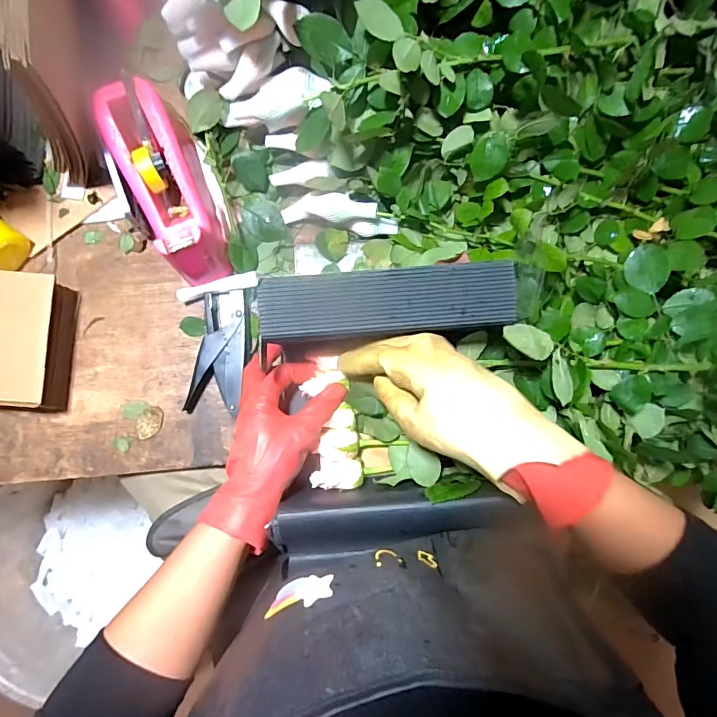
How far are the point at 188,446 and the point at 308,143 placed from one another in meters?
0.385

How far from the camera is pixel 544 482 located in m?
0.306

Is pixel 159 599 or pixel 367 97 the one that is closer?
pixel 159 599

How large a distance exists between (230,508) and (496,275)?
0.970 feet

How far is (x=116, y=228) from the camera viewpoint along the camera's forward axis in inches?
21.37

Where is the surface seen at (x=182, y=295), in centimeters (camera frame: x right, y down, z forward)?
(-21.0, -7.5, 52.7)

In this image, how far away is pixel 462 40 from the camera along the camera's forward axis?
477mm

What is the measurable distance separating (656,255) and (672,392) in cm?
14.3

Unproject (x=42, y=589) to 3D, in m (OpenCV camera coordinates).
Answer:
(-0.771, 0.565, 1.079)

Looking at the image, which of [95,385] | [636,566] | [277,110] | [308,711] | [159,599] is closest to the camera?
[308,711]

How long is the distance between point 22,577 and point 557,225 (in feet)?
4.407

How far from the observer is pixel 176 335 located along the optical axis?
0.539 metres

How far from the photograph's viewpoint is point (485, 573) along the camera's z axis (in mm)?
287

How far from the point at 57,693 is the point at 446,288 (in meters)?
0.425

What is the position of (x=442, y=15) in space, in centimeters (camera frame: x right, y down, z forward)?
(9.5, -38.7, 49.8)

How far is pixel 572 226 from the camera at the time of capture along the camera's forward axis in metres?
0.528

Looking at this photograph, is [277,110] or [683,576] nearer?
[683,576]

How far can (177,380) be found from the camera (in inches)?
21.25

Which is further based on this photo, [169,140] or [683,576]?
[169,140]

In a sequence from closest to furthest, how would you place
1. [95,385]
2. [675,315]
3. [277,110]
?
[675,315], [277,110], [95,385]

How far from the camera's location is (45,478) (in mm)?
529

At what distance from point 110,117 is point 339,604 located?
0.496m

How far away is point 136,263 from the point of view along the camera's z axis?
54.3cm
